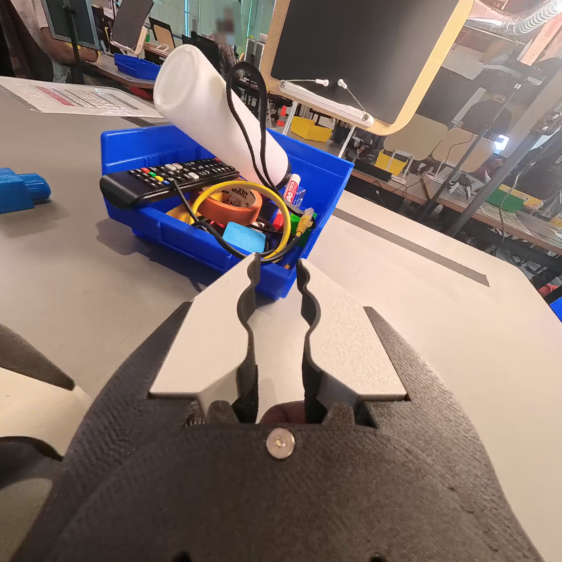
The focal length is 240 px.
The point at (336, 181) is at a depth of 42 centimetres.
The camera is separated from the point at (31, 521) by 11 centimetres.
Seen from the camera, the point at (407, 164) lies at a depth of 166 centimetres.
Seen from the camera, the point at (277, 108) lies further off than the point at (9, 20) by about 304 centimetres.
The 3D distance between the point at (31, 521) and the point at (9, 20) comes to 242 centimetres.
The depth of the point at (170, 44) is 383 centimetres.
